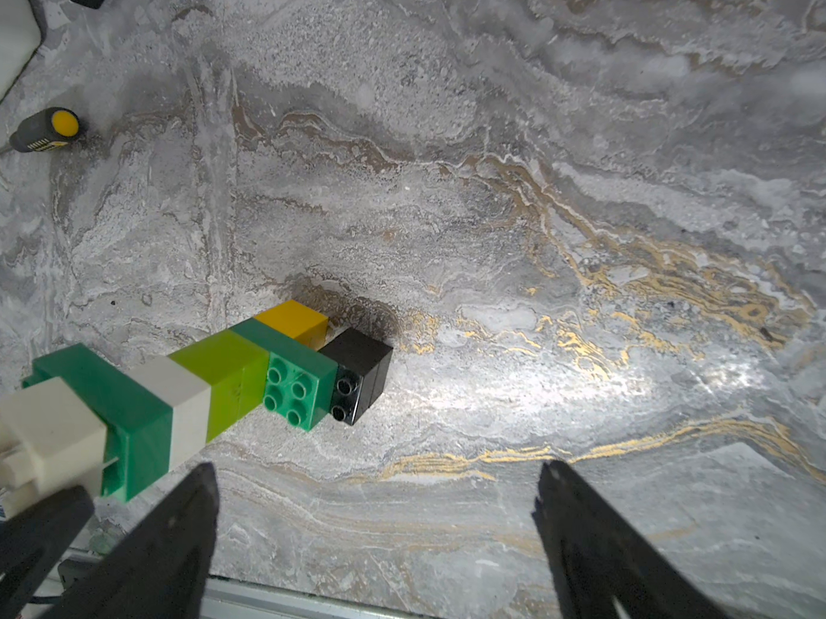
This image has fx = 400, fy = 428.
If you want to line up with the white lego brick at <173, 384>, is it a left or a right move?
Answer: It's left for the white lego brick at <173, 384>.
Up or down, and how much, to bring the fingers in line with the screwdriver in the wrist camera picture?
Answer: That's 3.3 centimeters up, gripper frame.
Should the end effector go left or right so it's aligned with the screwdriver?
Answer: Left for the screwdriver.
